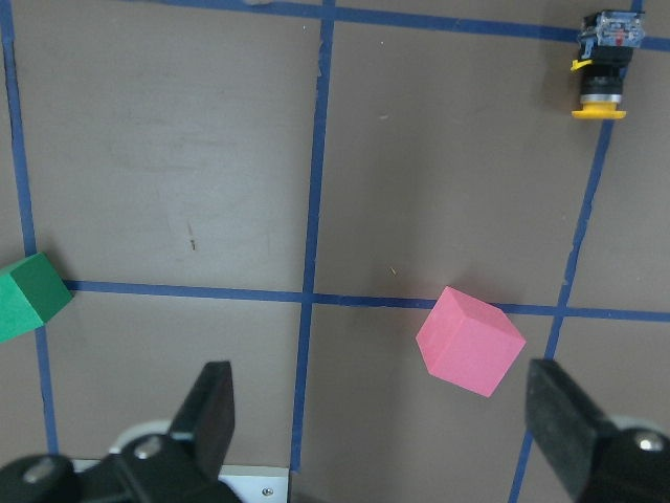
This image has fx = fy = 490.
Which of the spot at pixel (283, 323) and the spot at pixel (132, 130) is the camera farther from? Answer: The spot at pixel (283, 323).
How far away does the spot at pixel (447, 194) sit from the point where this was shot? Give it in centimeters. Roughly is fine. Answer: Around 42 cm.
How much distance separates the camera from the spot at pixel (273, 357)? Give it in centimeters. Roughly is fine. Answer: Around 46 cm.
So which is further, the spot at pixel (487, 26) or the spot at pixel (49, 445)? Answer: The spot at pixel (49, 445).
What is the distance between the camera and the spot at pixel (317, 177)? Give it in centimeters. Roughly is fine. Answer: Around 41 cm.
